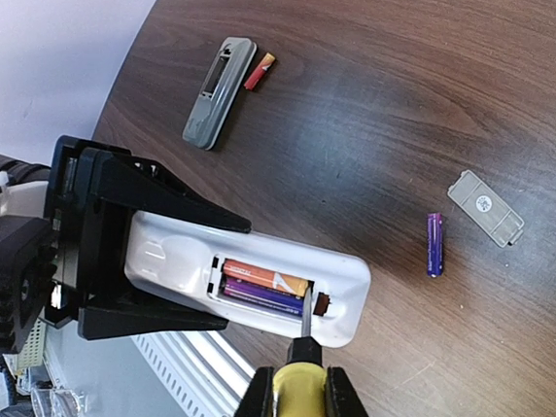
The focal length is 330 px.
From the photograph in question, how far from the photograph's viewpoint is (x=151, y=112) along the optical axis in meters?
0.454

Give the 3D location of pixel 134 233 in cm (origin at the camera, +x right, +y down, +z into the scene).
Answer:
(-7.8, 1.4, 16.8)

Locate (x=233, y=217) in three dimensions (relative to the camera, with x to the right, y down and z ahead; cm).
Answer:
(-2.1, 0.4, 15.9)

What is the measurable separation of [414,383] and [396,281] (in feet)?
0.263

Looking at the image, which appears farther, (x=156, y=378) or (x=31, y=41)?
(x=31, y=41)

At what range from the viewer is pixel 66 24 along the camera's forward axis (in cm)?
46.9

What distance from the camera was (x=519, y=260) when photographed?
0.177m

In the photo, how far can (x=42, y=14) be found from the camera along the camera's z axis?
427 millimetres

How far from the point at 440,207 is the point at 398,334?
0.098 meters

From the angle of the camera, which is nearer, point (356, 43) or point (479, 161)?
point (479, 161)

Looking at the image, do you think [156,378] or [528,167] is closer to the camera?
[528,167]

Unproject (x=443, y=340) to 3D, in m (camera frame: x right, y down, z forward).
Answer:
(0.116, 0.094, 0.199)

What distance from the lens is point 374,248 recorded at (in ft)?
0.786

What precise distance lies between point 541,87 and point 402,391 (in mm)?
248

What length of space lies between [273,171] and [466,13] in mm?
226

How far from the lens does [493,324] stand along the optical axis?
18.1 centimetres

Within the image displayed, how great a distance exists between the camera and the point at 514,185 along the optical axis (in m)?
0.184

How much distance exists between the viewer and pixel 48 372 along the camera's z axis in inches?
25.91

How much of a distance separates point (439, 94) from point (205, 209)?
0.193 m

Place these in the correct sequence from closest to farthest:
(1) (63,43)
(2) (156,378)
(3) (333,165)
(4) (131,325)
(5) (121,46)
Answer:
(4) (131,325), (3) (333,165), (2) (156,378), (1) (63,43), (5) (121,46)

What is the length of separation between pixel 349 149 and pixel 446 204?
9.1 cm

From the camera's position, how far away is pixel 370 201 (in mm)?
246

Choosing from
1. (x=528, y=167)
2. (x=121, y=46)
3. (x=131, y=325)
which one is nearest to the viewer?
(x=131, y=325)
